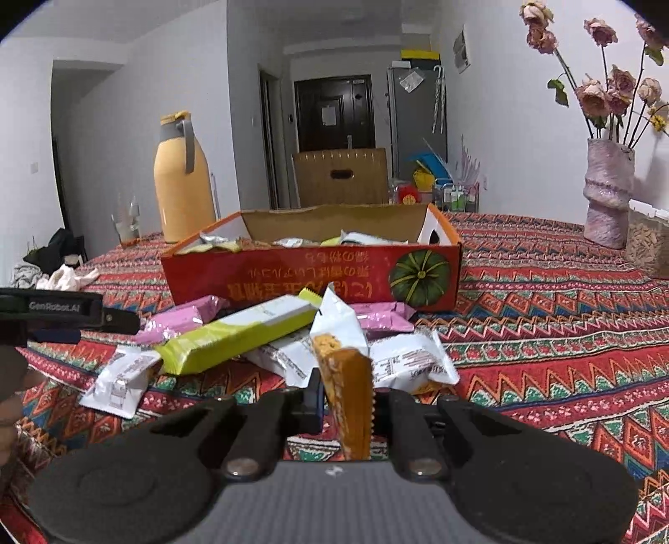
**Which is nearer in depth, the orange-and-white snack packet at (341, 364) or the spot at pixel (159, 184)? Answer in a sentence.**
I'd say the orange-and-white snack packet at (341, 364).

**Which is nearer in depth, the spot at pixel (580, 274) or the green-and-white bar at (238, 333)? Answer in a sentence.**
I'd say the green-and-white bar at (238, 333).

**Which is nearer in depth, the spot at pixel (308, 42) or the red open box at (314, 276)? Answer in a sentence.**
I'd say the red open box at (314, 276).

